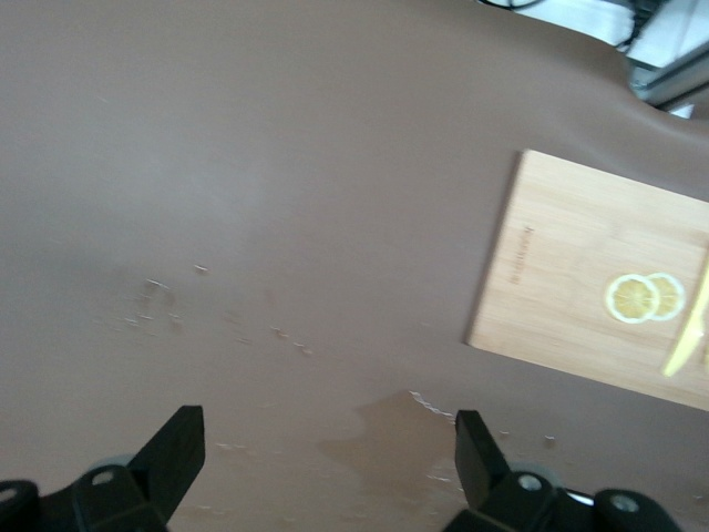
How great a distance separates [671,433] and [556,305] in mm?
222

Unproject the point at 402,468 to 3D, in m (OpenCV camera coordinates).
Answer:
(0.054, 0.240, 0.520)

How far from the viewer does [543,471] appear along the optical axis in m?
0.523

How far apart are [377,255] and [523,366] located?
22.2 centimetres

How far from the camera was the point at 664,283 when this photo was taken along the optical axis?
1.657 feet

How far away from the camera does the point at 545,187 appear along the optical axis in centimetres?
50.2

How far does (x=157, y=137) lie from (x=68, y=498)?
47.8 centimetres

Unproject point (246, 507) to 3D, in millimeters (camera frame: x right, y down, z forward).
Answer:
(-136, 288, 519)

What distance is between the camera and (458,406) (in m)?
0.518

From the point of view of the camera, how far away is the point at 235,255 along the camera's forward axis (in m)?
0.508

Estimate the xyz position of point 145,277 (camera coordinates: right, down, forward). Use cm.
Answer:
(-25.2, 0.8, 50.7)

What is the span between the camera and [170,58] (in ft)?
1.630

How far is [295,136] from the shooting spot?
1.651 feet

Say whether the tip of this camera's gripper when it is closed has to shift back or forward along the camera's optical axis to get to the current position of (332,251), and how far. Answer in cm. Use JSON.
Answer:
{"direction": "forward", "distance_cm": 34.5}

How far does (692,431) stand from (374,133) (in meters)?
0.533

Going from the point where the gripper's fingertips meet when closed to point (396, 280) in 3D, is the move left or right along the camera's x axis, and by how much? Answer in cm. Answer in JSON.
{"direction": "right", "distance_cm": 5.6}

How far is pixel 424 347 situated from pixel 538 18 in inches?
16.27

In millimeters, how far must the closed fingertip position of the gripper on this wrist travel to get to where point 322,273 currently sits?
352

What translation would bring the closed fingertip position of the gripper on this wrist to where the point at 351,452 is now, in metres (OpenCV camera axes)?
(0.003, 0.158, 0.355)

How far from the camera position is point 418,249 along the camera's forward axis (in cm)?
51.1

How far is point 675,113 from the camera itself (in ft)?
1.666

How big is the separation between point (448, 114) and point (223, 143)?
26.7cm
